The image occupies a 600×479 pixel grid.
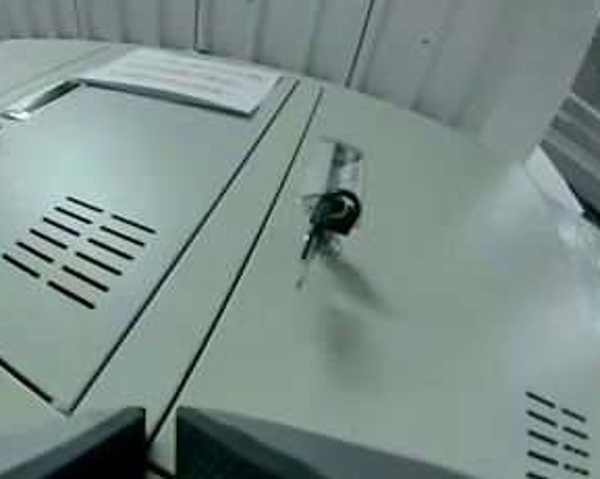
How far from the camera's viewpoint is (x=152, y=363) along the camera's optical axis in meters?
0.108

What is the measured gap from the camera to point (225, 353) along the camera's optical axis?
0.405 feet

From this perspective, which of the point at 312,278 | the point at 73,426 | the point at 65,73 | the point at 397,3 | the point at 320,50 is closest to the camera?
the point at 73,426

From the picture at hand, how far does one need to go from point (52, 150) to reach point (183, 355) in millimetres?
188

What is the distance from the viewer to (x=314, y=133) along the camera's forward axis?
29.3cm

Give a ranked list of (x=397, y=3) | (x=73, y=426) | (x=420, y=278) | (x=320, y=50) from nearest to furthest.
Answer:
(x=73, y=426)
(x=420, y=278)
(x=397, y=3)
(x=320, y=50)

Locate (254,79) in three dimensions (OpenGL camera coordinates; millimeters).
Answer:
(-43, 191, -359)

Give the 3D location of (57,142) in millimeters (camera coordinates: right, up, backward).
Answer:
(-179, 81, -185)

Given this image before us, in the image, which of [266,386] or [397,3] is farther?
[397,3]

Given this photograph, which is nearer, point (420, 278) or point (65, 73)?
point (420, 278)

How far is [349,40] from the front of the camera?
4.198ft

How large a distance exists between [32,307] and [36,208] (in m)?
0.073

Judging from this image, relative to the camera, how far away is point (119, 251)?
13.8 cm

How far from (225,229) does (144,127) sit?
13.2 cm

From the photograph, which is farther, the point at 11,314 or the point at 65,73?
the point at 65,73

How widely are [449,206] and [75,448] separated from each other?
0.964 feet

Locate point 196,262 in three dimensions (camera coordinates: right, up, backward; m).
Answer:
(-0.050, -0.011, -0.151)

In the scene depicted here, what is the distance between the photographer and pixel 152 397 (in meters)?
0.100

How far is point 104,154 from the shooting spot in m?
0.189

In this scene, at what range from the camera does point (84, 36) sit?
1295mm

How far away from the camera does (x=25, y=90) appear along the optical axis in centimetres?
23.6

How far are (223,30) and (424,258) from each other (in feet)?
4.923

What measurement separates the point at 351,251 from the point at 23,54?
1.775ft
